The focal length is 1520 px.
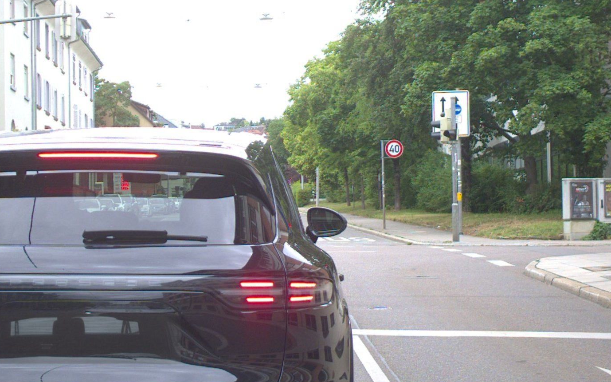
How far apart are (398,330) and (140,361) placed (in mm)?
9320

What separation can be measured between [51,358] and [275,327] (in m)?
0.79

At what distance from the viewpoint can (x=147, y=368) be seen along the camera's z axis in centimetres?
533

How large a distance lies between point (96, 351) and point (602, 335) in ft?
32.1

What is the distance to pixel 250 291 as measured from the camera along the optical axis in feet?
17.4

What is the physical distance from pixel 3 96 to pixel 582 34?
34686 millimetres

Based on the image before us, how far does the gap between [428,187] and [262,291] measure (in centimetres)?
6789

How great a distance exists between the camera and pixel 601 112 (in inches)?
1621

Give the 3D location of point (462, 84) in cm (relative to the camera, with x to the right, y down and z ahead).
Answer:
(446, -302, 4336)

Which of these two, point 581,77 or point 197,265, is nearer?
point 197,265

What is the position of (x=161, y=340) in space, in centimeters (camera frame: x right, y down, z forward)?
(-50, 52, 529)

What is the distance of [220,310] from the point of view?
533cm

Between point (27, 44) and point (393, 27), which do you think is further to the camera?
point (27, 44)

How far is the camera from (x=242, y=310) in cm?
538

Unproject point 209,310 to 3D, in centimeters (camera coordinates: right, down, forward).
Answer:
(-34, 42, 532)

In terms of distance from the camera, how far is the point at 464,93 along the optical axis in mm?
41775

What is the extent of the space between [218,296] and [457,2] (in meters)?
42.5

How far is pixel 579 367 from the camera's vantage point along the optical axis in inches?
470

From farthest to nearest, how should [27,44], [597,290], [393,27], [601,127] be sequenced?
1. [27,44]
2. [393,27]
3. [601,127]
4. [597,290]

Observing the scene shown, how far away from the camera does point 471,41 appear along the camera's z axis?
4407 centimetres

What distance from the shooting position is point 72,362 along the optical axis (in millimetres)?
5307

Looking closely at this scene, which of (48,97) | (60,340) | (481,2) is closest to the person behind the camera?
(60,340)

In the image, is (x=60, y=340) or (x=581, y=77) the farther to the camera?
(x=581, y=77)
